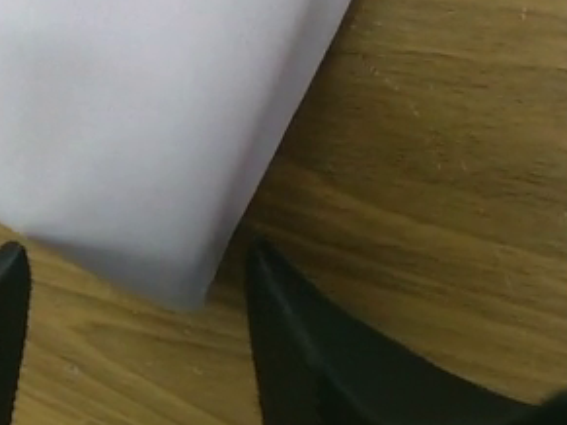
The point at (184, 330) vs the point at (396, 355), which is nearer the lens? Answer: The point at (396, 355).
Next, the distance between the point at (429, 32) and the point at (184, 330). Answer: 3.2 in.
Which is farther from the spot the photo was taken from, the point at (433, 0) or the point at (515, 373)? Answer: The point at (515, 373).
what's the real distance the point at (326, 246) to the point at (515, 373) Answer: 1.6 in.
